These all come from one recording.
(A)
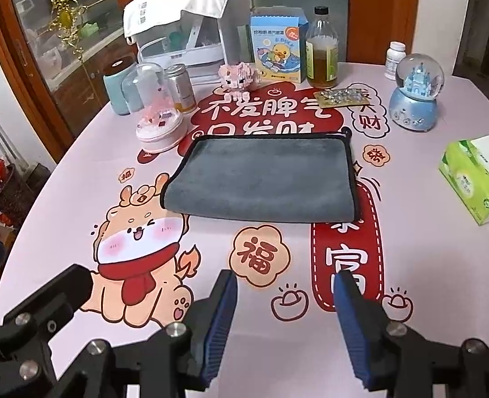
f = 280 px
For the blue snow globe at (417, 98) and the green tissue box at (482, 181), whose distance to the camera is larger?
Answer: The blue snow globe, I'd say.
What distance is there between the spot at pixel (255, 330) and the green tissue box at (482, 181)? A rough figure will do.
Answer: About 38 cm apart.
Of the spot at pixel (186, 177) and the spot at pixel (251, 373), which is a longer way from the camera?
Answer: The spot at pixel (186, 177).
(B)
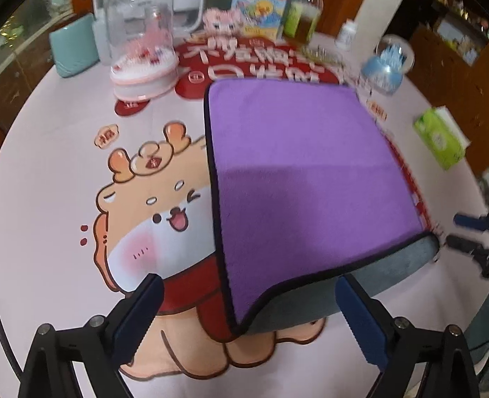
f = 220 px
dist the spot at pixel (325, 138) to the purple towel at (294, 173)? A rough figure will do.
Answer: Roughly 8 cm.
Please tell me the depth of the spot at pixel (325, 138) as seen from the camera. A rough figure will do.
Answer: 27 cm.
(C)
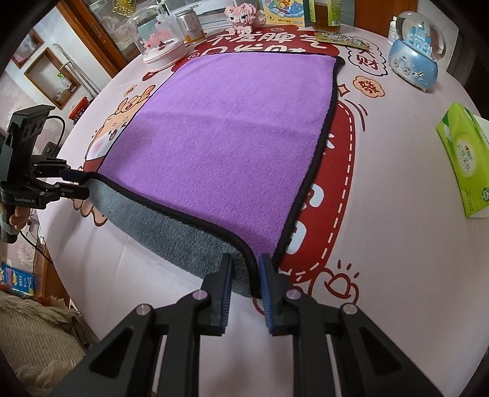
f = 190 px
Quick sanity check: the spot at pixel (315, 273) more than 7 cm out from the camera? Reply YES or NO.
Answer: YES
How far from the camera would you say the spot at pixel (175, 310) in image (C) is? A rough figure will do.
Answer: Roughly 6 cm from the viewpoint.
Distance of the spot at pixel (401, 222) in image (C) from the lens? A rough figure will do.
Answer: Around 13 cm.
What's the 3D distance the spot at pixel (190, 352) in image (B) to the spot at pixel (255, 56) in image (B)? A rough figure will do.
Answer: Around 47 cm, point to point.
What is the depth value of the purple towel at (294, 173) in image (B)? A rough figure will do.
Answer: It's about 24 cm away.
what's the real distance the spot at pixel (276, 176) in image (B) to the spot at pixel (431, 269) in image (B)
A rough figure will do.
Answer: Approximately 27 cm.
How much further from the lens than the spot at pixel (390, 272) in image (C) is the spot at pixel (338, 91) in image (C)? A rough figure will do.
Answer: by 7 cm
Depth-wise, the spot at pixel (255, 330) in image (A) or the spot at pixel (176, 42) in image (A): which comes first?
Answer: That's the spot at pixel (255, 330) in image (A).
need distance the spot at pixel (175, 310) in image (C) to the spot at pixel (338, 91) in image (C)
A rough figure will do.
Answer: Just about 27 cm.
